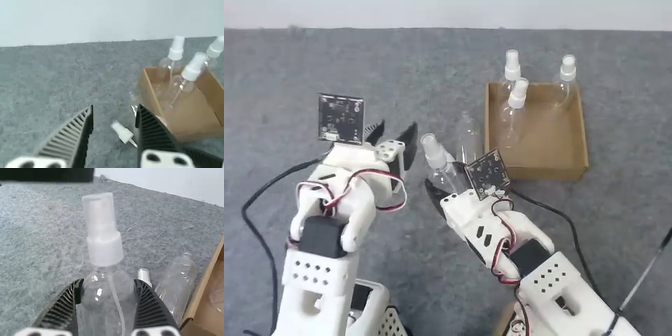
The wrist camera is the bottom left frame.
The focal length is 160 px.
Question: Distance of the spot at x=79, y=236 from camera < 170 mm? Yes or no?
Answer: No

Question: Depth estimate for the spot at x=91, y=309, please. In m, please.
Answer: 0.119 m

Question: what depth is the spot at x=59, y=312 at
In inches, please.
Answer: 3.4 in

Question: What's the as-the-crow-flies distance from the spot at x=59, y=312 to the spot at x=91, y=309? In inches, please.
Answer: 1.4 in

